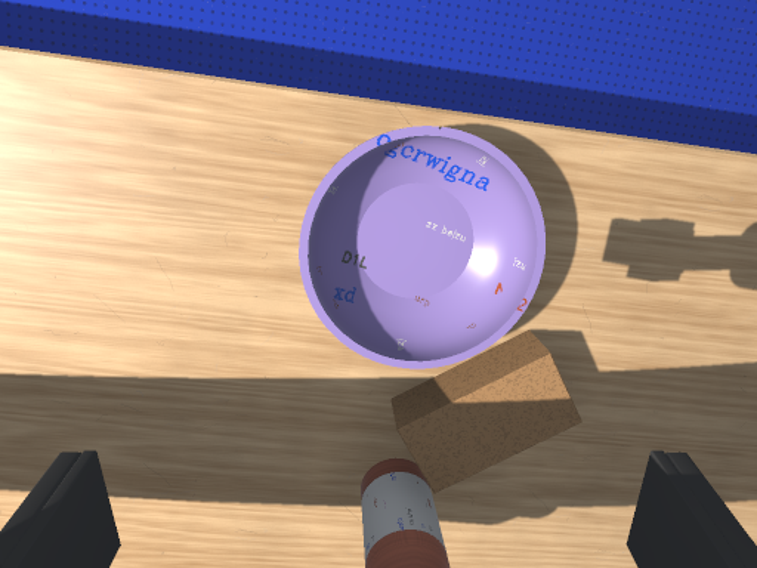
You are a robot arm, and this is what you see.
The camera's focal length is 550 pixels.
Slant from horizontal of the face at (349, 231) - 25°
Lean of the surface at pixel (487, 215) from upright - 61°
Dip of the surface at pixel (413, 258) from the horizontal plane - 0°
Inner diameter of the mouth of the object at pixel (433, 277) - 12.1 cm
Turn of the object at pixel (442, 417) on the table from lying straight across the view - 27°
